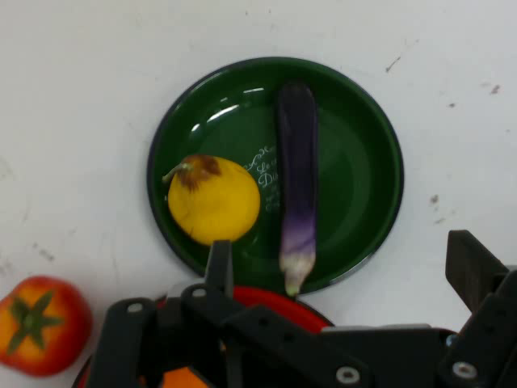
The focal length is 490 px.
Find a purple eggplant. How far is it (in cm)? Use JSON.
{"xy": [297, 187], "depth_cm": 40.9}
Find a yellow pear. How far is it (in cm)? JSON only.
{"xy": [214, 200], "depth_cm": 36.9}
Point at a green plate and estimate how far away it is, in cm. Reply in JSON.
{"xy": [363, 177], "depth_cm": 44.2}
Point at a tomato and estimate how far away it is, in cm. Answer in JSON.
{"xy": [39, 323], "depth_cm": 35.1}
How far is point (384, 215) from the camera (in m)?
0.41
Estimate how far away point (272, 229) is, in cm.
43.2
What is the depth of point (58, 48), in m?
0.51
